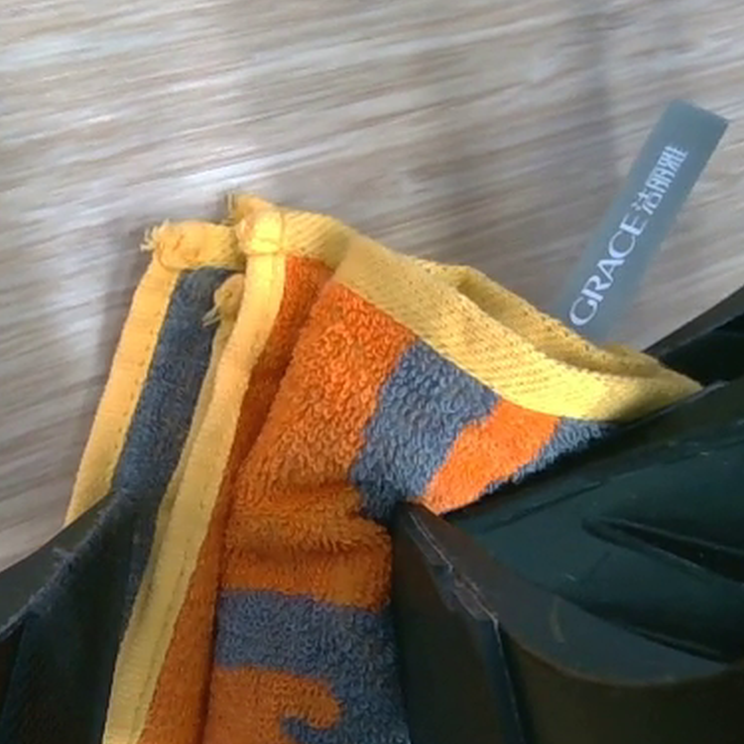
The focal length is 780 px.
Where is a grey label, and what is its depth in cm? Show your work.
Location: (669, 163)
Edges: (612, 204), (664, 233)
Size in the image = √((664 − 612)² + (233 − 204)²) = 60 px
Real size ≈ 1.1 cm
Depth = focal length × real size ÷ size in the image = 780 × 1.1 ÷ 60 = 14.3 cm
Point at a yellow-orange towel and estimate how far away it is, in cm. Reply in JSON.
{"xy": [312, 377], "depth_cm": 13.3}
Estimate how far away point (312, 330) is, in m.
0.14
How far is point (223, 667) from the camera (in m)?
0.14
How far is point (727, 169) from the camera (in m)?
0.20
